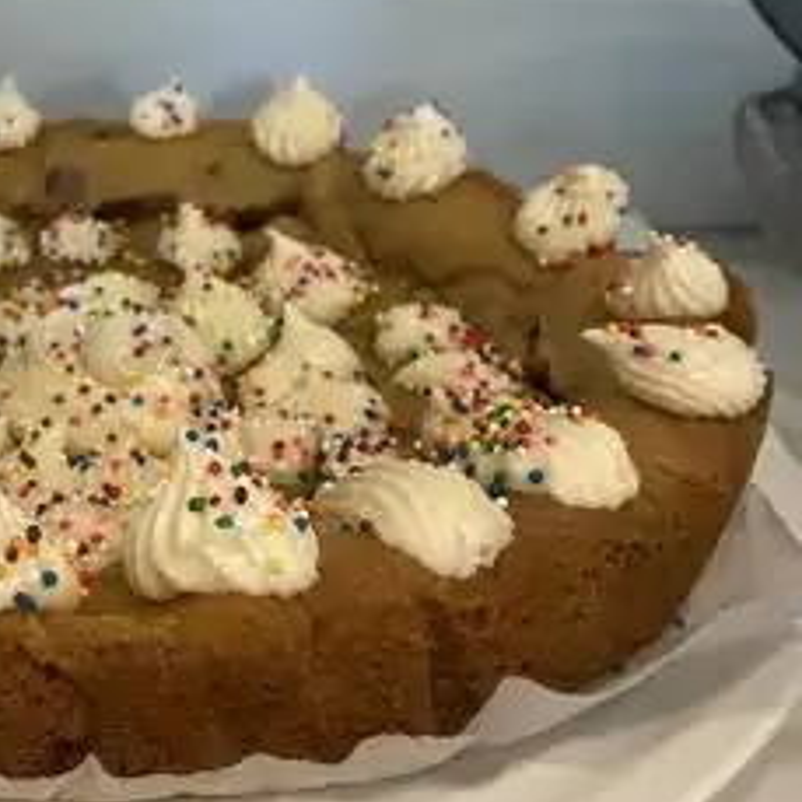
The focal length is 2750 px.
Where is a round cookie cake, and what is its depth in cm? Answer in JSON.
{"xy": [127, 439], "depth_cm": 51.8}
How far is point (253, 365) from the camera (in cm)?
55.4
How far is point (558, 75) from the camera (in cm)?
65.1
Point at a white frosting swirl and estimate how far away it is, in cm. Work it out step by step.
Pixel: (425, 516)
Edge pixels: (327, 488), (506, 548)
Apparent span = √((506 - 327)² + (548 - 488)²) = 189 px
Real span ≈ 3.3 cm
Distance = focal length × real span / apparent span = 2750 × 3.3 / 189 = 48.0 cm
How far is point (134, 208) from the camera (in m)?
0.597
